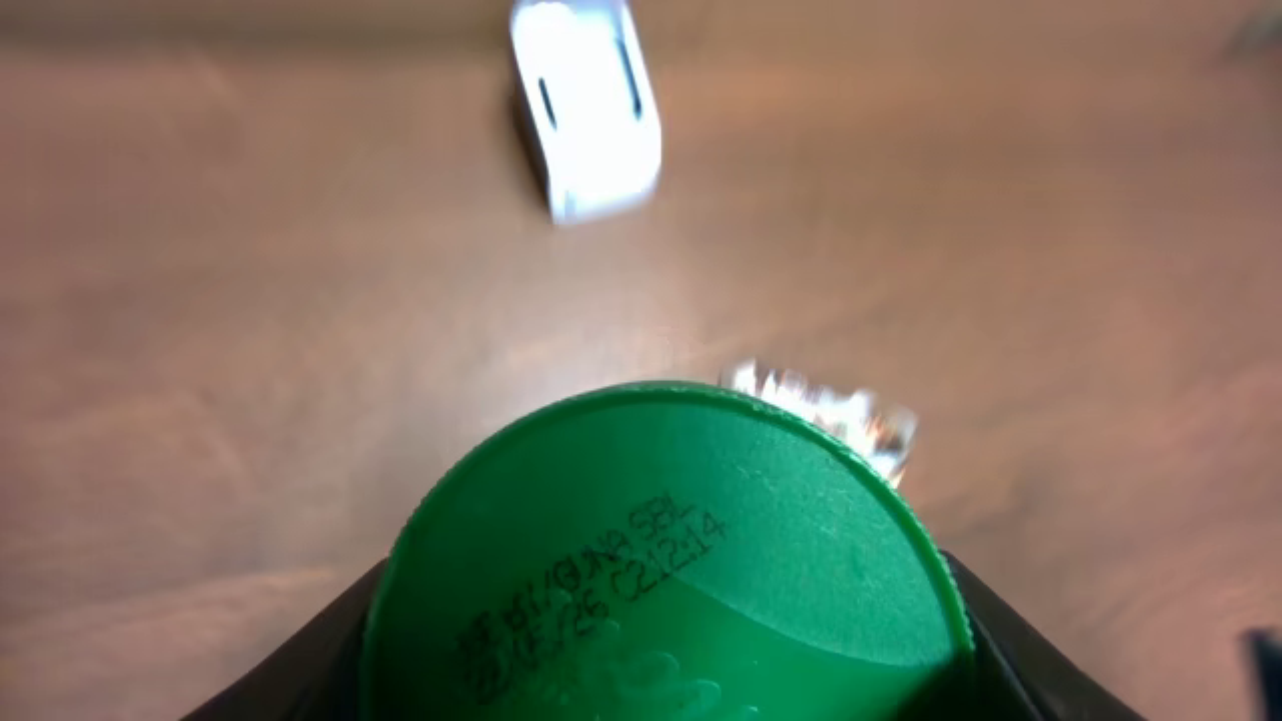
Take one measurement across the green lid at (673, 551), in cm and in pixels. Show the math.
Actual span ~ 5.8 cm
Opposite edges: (393, 551), (936, 551)
Span in the image = 936 - 393 = 543 px
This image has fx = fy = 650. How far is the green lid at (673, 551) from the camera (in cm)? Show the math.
Depth = focal length * actual span / span in the image = 650 * 5.8 / 543 = 6.9 cm
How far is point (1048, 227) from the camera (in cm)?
62.2
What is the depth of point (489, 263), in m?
0.483
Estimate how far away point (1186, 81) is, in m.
0.721
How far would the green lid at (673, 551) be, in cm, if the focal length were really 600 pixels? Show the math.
Depth = focal length * actual span / span in the image = 600 * 5.8 / 543 = 6.4 cm
